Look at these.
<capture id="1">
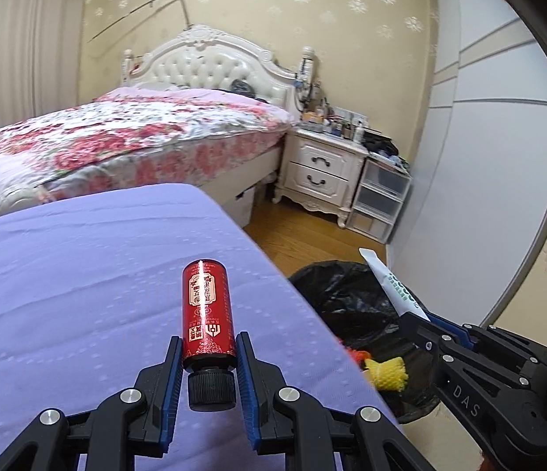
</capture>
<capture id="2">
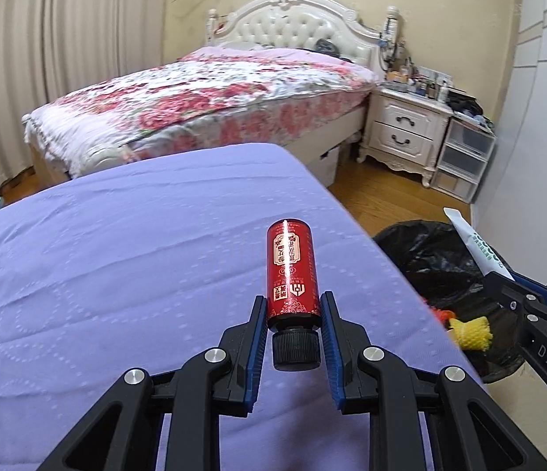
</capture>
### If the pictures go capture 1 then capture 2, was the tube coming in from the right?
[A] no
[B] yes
[A] no

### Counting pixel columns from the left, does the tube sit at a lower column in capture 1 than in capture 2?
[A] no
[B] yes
[B] yes

